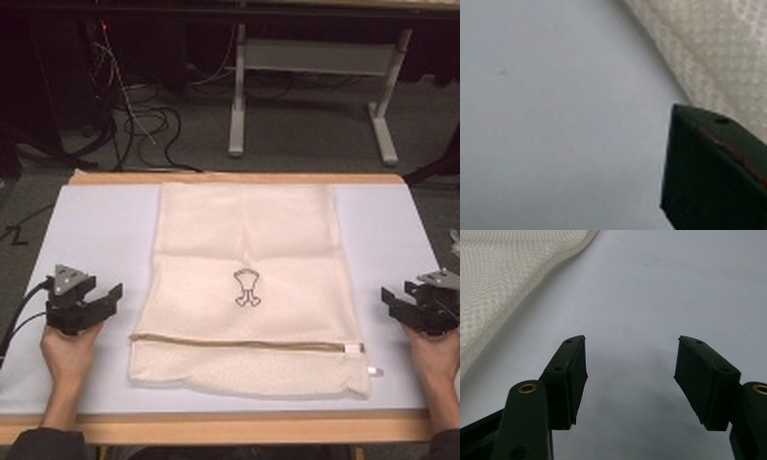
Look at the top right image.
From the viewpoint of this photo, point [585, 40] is 19 centimetres away.
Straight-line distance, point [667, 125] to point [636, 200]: 3 centimetres.
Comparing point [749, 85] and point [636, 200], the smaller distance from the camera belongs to point [636, 200].
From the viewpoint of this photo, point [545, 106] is 17 centimetres away.
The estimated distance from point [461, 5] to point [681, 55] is 8 centimetres.
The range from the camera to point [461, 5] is 19 centimetres.
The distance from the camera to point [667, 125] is 17 centimetres.
